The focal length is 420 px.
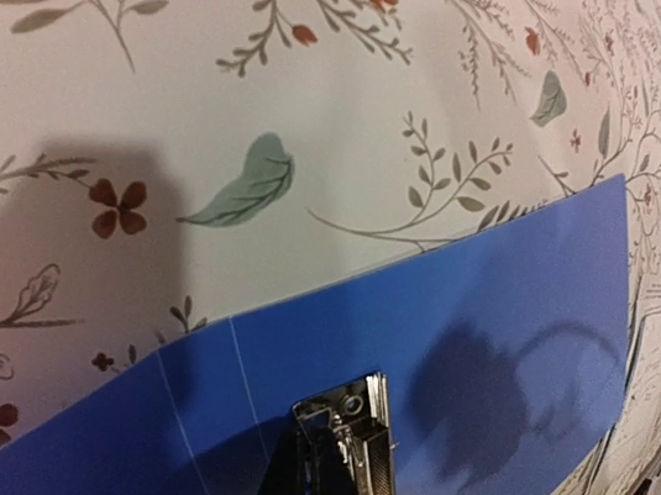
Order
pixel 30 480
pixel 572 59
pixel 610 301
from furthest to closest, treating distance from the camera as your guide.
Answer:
pixel 610 301
pixel 572 59
pixel 30 480

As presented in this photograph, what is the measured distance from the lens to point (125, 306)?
0.253 feet

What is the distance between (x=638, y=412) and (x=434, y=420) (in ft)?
0.96

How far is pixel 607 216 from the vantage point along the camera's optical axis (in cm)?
18.7

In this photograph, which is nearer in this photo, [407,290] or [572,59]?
[407,290]

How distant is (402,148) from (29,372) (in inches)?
4.09

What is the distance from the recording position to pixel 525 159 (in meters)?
0.14

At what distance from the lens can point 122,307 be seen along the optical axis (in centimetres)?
7.7

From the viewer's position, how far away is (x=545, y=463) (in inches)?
7.21

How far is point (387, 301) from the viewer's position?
111 mm

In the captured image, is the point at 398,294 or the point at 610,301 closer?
the point at 398,294

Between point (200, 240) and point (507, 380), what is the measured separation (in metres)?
0.12

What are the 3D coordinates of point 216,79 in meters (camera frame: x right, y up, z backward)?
(-0.024, 0.035, -0.082)

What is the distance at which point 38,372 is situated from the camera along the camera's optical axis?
6.8 cm

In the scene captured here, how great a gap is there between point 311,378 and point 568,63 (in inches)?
6.70

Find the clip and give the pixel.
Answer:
(366, 458)

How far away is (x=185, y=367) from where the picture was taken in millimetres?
85

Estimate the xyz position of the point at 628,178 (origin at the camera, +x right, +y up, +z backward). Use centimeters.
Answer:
(17.6, 3.8, -20.3)
